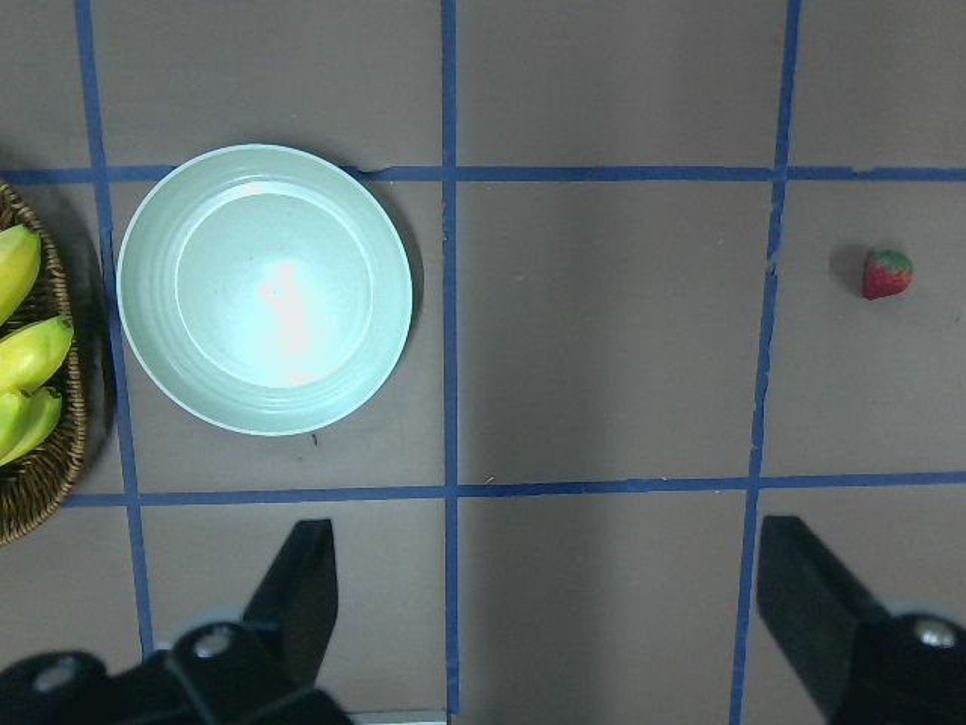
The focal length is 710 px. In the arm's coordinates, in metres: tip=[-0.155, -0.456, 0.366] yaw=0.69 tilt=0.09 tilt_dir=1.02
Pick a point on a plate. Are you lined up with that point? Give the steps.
Plate: at (266, 283)
Going straight down, the gripper lands at: (479, 326)
Error right in the image ≈ -0.148 m
Error up in the image ≈ 0.036 m
Image right, in the arm's axes = (cos(yaw), sin(yaw)) = (cos(0.69), sin(0.69)) = (0.771, 0.637)
Image up, in the arm's axes = (-sin(yaw), cos(yaw)) = (-0.637, 0.771)
Move = error right × image right + error up × image up = -0.148 × (0.771, 0.637) + 0.036 × (-0.637, 0.771) = (-0.137, -0.067) m
Goal = tip + move = (-0.155, -0.456) + (-0.137, -0.067) = (-0.292, -0.523) m
Distance to move = √((-0.137)² + (-0.067)²) = 0.153 m
Lined up (within 0.02 m)? 0.153 ≥ 0.02, so no
